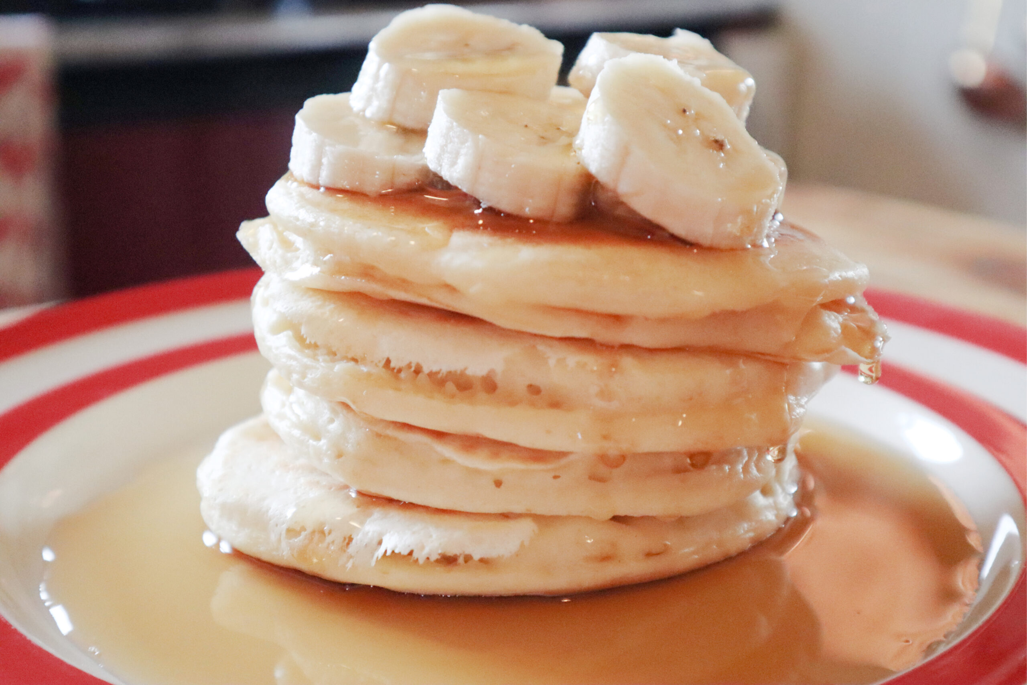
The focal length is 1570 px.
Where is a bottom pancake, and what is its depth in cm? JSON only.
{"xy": [456, 540], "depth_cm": 25.4}
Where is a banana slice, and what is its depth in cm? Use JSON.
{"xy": [679, 154], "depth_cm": 24.4}
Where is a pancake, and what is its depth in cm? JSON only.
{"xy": [573, 272], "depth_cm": 23.6}
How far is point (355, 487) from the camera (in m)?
0.261
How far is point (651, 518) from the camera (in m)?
0.263
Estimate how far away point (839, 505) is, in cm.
28.5
